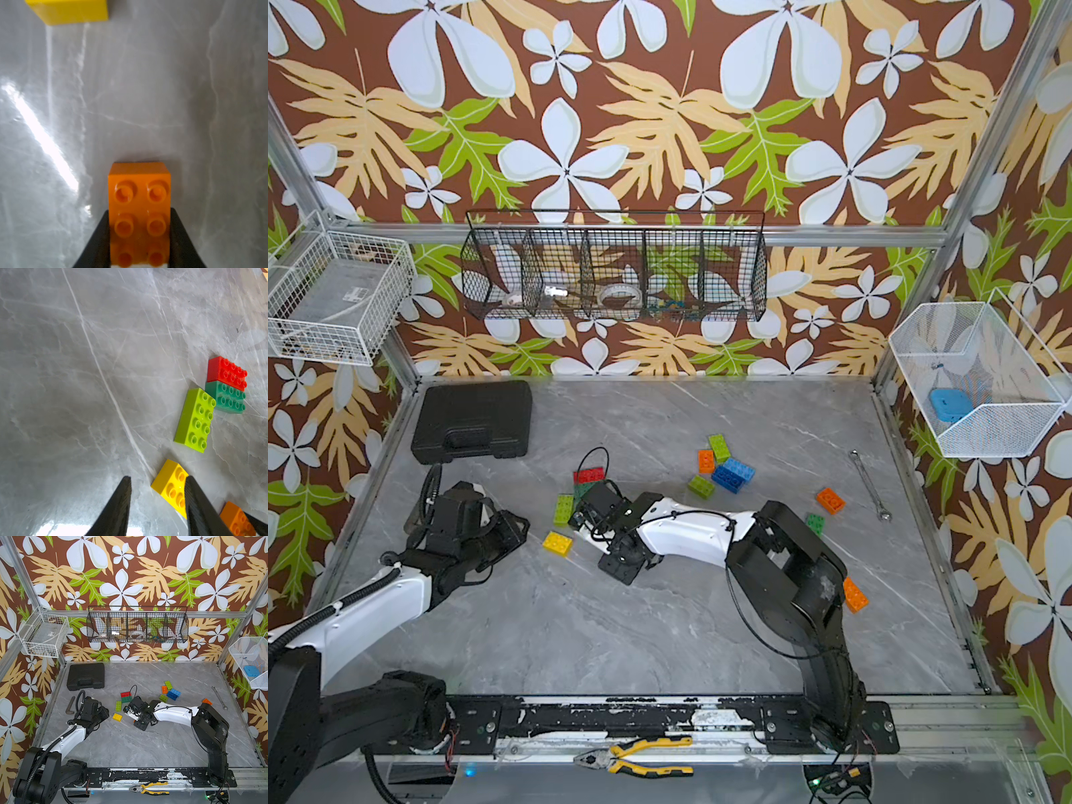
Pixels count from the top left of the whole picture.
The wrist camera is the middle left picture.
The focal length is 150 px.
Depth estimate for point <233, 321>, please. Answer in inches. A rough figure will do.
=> 9 in
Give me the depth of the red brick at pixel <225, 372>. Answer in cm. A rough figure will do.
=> 18 cm
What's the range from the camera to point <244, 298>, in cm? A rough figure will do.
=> 26 cm
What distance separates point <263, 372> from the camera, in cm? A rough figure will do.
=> 27 cm
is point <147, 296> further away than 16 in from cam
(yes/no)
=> no
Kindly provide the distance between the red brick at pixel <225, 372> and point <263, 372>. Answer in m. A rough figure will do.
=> 0.17 m
